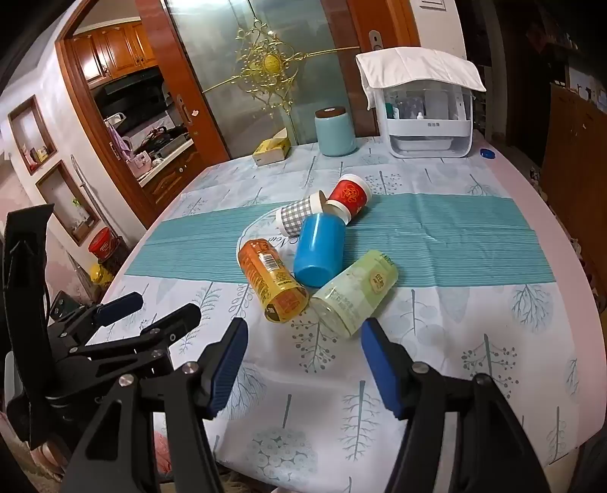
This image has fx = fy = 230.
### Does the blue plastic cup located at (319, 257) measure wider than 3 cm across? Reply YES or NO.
YES

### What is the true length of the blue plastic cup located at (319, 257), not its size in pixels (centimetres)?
11.1

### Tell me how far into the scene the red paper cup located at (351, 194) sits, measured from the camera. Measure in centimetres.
38.0

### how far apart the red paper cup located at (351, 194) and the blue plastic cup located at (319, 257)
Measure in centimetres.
14.6

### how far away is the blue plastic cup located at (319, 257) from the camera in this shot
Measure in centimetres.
30.4

